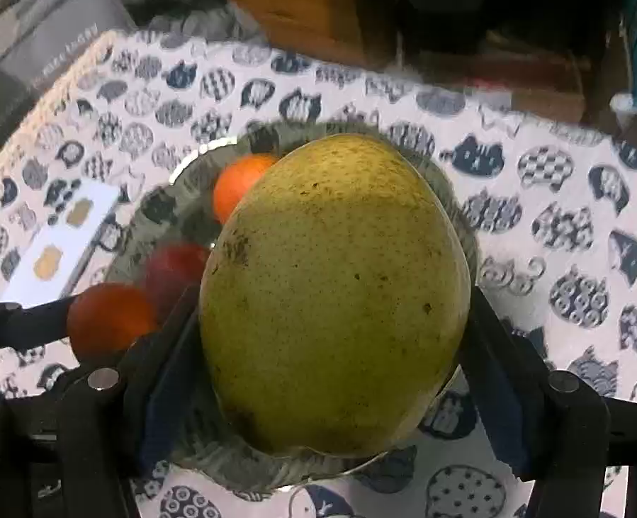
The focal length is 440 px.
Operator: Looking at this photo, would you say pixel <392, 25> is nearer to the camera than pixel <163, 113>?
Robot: no
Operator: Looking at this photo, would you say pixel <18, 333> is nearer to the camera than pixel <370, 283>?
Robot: no
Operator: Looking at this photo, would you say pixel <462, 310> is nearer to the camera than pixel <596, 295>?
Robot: yes
